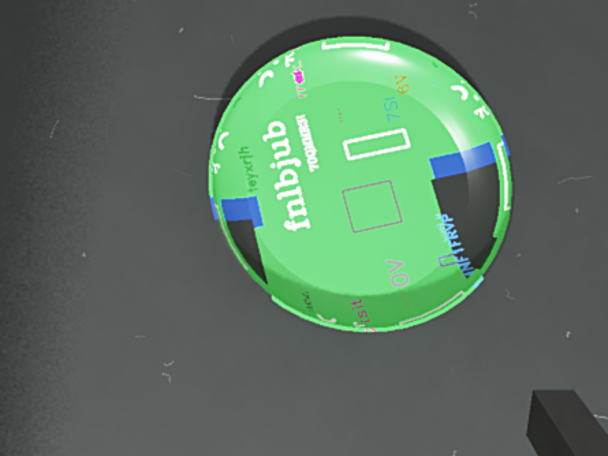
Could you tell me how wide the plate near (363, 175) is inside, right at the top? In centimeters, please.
13.4 cm
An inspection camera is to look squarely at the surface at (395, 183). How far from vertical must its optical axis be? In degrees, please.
0 deg
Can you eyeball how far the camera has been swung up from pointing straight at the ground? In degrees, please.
14 deg
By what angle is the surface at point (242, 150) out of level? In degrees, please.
27 deg
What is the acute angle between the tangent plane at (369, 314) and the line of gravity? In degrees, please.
55 deg
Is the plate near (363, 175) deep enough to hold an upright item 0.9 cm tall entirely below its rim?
yes
